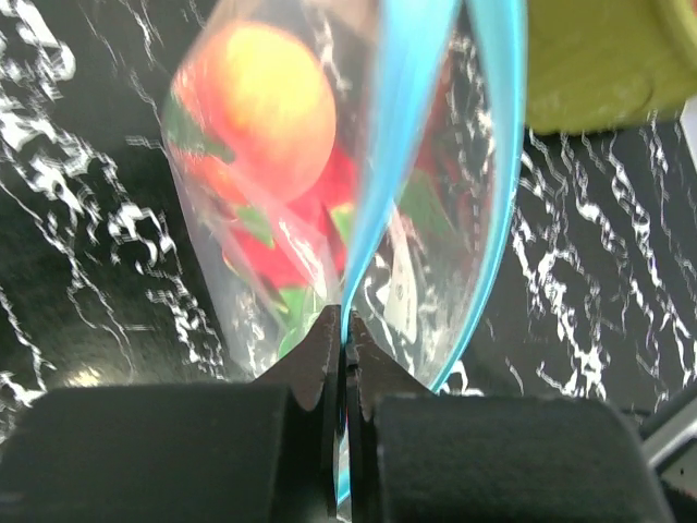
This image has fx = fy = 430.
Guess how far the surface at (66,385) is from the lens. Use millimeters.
Around 273 mm.
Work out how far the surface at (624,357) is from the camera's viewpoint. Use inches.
Around 17.5 in.
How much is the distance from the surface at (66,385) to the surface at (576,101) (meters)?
Around 0.426 m.
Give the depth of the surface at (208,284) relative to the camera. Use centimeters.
Around 30.4 cm.
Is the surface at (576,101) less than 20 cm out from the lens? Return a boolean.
False
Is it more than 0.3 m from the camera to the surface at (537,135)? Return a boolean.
True
